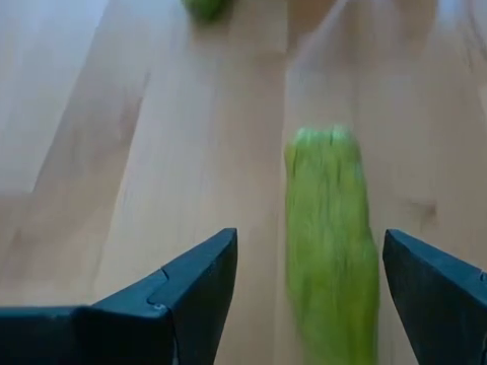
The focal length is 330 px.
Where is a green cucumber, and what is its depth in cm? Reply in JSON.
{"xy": [332, 238], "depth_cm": 13.8}
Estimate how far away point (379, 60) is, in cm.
24.0
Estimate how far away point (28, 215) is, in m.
0.17
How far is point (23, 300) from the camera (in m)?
0.16
